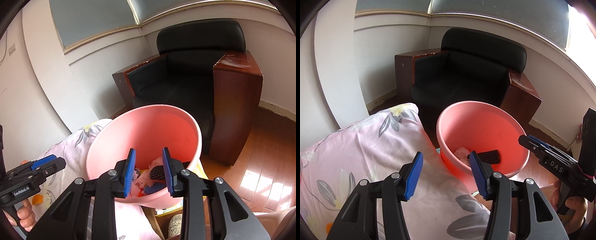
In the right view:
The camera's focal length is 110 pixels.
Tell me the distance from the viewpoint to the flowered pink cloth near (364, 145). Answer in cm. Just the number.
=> 20.0
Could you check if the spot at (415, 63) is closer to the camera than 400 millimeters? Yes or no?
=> No.
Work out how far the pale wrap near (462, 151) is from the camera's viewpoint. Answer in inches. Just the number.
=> 15.4
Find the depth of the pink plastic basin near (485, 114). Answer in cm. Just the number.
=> 32.9
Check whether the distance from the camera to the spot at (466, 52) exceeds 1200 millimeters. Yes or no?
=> No.
